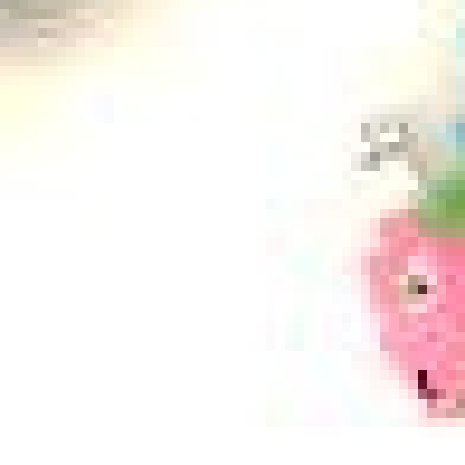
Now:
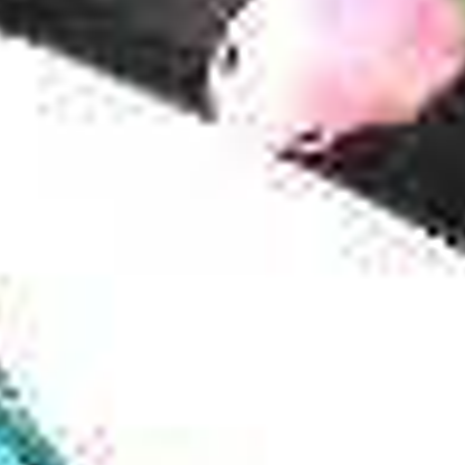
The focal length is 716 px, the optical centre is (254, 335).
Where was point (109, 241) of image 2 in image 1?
out of view
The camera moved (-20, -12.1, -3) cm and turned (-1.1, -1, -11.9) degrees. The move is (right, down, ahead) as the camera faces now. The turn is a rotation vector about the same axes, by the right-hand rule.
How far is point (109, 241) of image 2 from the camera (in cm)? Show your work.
In image 1: out of view, so can't triangulate
Depth ~ 42.0 cm
